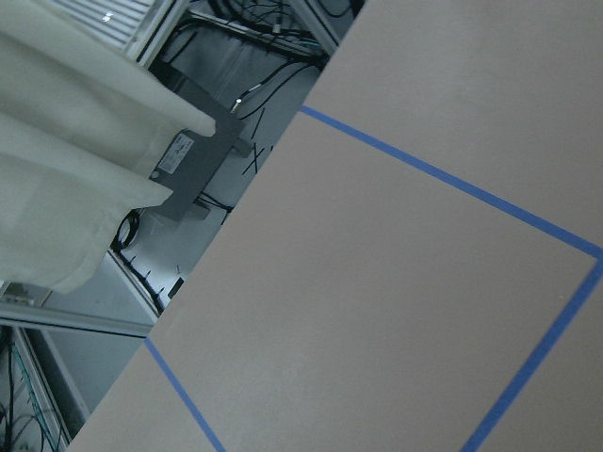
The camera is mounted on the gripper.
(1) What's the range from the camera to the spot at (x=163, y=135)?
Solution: 1167 millimeters
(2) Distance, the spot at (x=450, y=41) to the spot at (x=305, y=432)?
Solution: 470 millimeters
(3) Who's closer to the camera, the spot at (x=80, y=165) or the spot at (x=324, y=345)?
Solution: the spot at (x=324, y=345)
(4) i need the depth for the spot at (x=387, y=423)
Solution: 423 millimeters
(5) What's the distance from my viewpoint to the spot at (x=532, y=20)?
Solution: 467 millimeters
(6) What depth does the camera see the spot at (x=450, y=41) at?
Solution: 513 millimeters
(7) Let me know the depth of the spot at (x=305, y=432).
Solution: 463 millimeters
